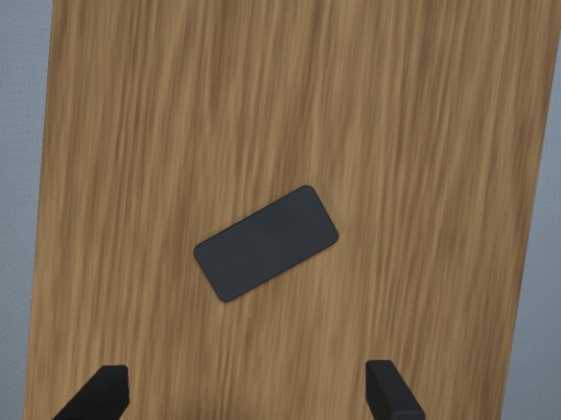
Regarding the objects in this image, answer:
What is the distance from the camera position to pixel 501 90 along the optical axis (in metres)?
0.386

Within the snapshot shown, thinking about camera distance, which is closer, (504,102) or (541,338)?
(504,102)

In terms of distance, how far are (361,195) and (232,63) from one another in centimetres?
19.3

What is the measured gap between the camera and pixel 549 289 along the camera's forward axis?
1.274m

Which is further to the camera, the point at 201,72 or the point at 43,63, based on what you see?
the point at 43,63

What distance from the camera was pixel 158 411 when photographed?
0.407m

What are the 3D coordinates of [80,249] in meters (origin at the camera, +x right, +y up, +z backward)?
(-0.215, -0.043, -0.396)

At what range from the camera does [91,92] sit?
38.5 cm

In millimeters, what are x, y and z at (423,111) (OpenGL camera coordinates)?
(150, 104, -387)

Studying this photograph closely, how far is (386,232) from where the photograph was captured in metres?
0.395

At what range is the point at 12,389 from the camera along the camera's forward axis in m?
1.295

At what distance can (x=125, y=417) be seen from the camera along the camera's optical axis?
0.407 m

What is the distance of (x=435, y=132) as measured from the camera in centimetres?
38.8

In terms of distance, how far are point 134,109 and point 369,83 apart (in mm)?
249

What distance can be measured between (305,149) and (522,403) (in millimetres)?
1439

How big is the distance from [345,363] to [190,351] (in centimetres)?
17.1
